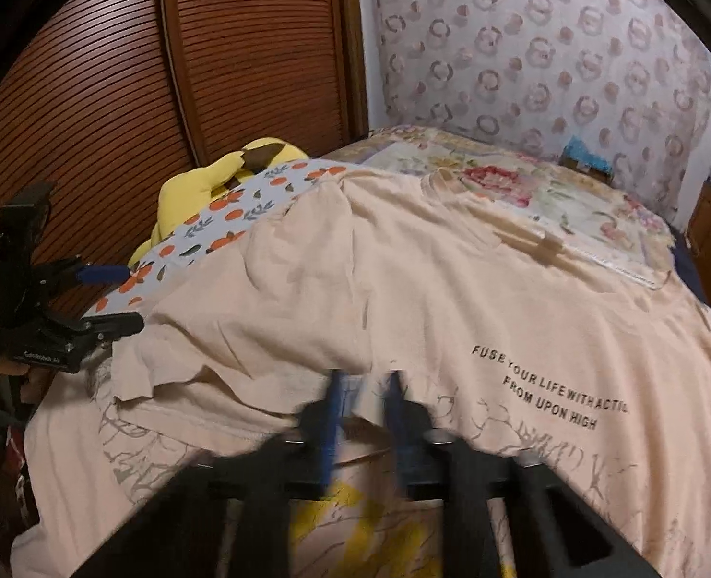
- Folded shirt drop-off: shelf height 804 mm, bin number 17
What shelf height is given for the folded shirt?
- The shelf height given is 804 mm.
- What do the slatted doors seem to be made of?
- They seem to be made of wood.
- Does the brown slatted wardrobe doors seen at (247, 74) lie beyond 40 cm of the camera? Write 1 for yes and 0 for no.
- 1
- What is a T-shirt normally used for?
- Wearing on the upper body
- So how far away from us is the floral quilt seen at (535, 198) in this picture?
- 78.8 cm
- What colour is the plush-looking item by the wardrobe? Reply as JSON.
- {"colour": "yellow"}
